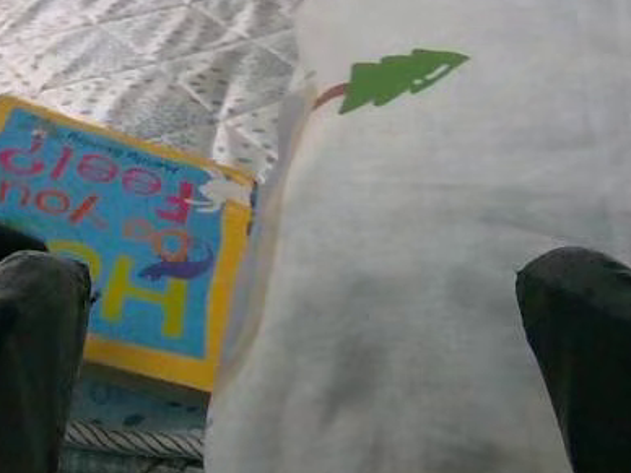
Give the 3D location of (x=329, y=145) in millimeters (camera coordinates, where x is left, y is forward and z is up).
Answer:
(-4, 228, 31)

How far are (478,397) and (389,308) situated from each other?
37 millimetres

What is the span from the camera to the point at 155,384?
0.27 metres

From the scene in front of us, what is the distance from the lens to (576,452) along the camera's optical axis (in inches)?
3.60

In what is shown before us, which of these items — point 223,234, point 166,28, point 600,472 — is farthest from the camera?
point 166,28

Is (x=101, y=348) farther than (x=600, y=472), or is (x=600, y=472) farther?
(x=101, y=348)

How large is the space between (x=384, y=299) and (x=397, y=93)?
0.07 meters

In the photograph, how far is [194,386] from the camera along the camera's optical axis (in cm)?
26.8

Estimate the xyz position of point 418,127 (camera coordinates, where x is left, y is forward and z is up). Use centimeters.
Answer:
(-3.3, 21.9, 3.6)

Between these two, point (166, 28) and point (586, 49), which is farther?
point (166, 28)

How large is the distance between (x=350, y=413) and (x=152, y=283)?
131 millimetres

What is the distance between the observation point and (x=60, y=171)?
13.42 inches

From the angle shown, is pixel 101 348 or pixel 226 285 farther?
pixel 226 285

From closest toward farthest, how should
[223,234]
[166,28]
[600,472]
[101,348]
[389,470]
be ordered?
[600,472]
[389,470]
[101,348]
[223,234]
[166,28]

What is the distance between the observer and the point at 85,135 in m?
0.37

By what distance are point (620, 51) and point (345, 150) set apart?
91 mm

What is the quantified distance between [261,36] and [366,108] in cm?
37.4

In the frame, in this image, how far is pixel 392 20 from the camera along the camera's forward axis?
0.910 feet

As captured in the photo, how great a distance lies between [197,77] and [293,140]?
291 millimetres

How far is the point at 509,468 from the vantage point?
0.21 m

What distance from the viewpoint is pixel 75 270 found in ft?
0.31

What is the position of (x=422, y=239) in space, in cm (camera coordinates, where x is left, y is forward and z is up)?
(-3.2, 20.6, -0.1)

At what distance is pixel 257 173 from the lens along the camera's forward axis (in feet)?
1.38
